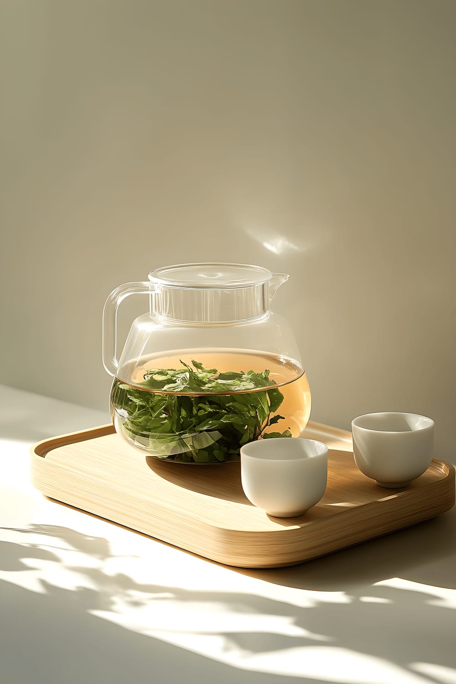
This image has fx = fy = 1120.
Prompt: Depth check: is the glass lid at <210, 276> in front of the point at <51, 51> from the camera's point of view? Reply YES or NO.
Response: YES.

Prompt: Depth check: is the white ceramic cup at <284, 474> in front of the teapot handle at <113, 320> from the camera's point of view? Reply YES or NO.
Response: YES.

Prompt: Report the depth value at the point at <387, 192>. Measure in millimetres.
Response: 886mm.

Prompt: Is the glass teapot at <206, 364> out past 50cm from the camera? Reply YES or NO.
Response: YES.

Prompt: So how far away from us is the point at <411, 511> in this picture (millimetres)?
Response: 759mm.

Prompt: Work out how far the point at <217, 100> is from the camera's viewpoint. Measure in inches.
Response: 38.5in.

